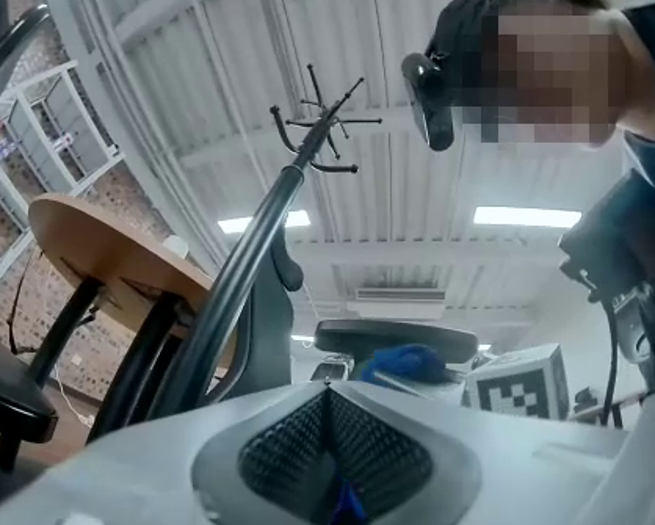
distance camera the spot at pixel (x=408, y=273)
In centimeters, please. 351 centimeters
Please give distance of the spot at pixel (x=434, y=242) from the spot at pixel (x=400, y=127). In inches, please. 64 inches
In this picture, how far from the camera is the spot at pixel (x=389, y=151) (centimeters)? 222 centimeters
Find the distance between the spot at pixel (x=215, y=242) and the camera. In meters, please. 3.24 meters
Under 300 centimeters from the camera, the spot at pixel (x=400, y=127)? yes
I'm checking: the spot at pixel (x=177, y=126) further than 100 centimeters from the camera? yes
